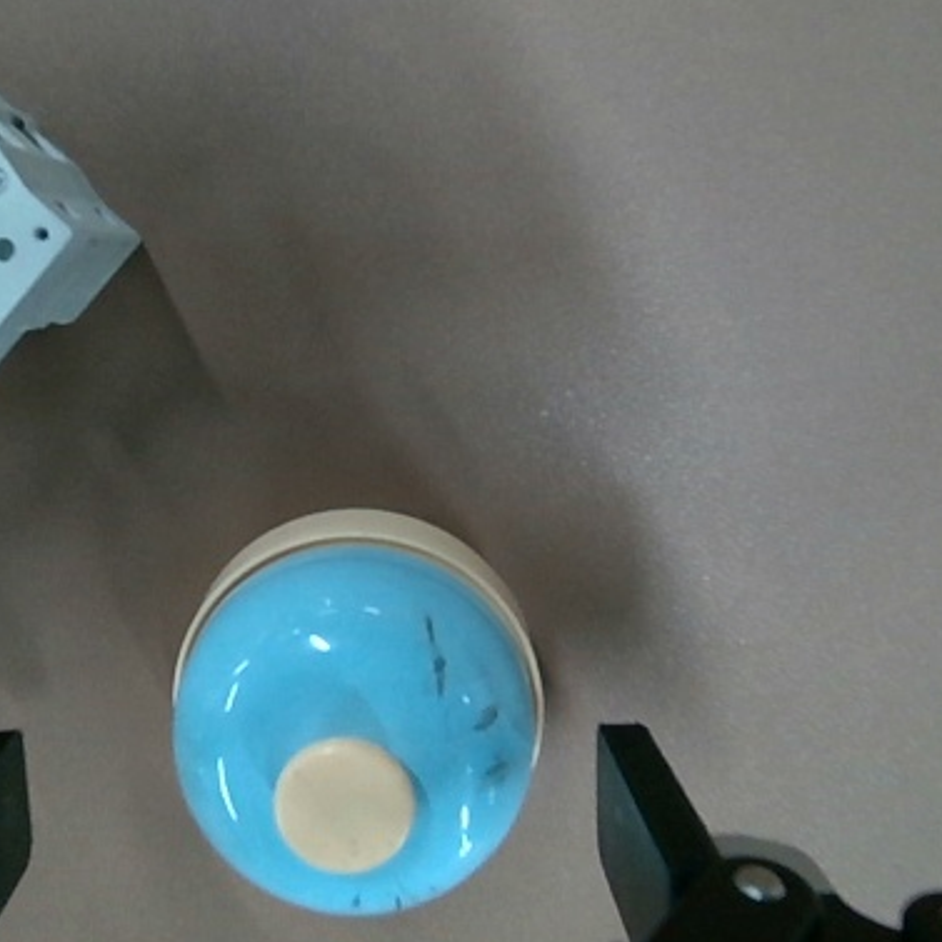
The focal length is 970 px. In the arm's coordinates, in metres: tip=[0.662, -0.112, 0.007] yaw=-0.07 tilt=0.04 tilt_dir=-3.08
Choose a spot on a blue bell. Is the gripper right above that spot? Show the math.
Blue bell: pixel (358, 743)
Spot straight below the gripper: (311, 743)
Gap right in the picture ≈ 0.009 m
Gap up in the picture ≈ 0.014 m
Picture right, in the arm's axes = (cos(yaw), sin(yaw)) = (cos(-0.07), sin(-0.07)) = (0.998, -0.070)
Picture up, in the arm's axes = (-sin(yaw), cos(yaw)) = (0.070, 0.998)
Move = gap right × picture right + gap up × picture up = 0.009 × (0.998, -0.070) + 0.014 × (0.070, 0.998) = (0.010, 0.013) m
Target = tip + move = (0.662, -0.112) + (0.010, 0.013) = (0.672, -0.099) m
Length of the move = √(0.010² + 0.013²) = 0.016 m
Lined up (within 0.02 m)? 0.016 < 0.02, so yes
